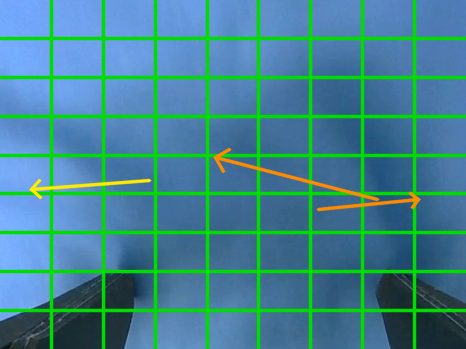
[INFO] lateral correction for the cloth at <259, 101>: right: 0.4 cm
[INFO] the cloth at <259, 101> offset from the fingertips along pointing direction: 3.5 cm
